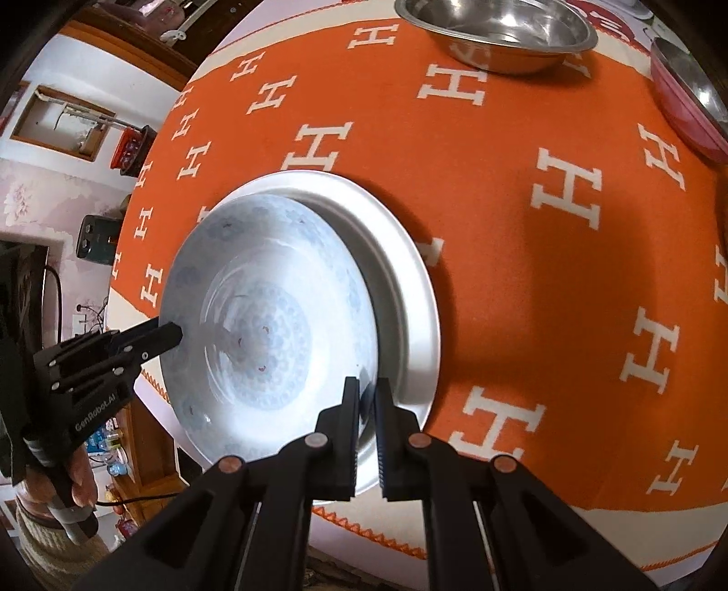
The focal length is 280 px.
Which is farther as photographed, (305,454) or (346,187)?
(346,187)

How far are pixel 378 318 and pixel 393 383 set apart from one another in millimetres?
34

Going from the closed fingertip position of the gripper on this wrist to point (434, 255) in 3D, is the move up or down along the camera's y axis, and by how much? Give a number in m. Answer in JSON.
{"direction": "up", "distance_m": 0.068}

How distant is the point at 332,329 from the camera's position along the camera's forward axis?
0.148m

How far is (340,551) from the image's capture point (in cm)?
16.1

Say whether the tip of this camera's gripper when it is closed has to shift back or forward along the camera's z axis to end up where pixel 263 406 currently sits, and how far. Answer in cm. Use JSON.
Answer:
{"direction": "forward", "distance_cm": 4.2}

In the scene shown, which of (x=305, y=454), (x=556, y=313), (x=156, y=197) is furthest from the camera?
(x=156, y=197)

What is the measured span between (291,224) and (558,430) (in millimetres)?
192

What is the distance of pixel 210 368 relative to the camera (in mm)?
186

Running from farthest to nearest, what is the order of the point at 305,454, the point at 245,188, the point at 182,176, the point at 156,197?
the point at 156,197, the point at 182,176, the point at 245,188, the point at 305,454

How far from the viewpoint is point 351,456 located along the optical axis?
0.076 m

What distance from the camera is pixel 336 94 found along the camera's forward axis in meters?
0.175

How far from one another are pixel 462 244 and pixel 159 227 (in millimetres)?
323

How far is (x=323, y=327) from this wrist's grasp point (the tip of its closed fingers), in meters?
0.044

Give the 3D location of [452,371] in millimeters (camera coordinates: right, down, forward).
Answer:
(47, 32, 143)

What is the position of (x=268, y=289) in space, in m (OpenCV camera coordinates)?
(-0.061, -0.015, 0.168)

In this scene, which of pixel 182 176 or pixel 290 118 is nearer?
pixel 290 118

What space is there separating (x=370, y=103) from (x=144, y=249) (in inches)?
12.15

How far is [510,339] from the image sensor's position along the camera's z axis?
133mm

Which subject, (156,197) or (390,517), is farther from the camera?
(156,197)

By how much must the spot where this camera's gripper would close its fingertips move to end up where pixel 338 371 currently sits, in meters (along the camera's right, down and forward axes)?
(-0.016, -0.005, 0.018)

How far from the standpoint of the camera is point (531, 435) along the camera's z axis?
0.410 feet

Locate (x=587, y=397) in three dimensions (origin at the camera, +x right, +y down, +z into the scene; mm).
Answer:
(125, 48, 114)

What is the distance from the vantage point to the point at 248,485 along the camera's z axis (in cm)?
6.3

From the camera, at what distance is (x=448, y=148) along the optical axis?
0.478 feet

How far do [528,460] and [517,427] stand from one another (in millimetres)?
24
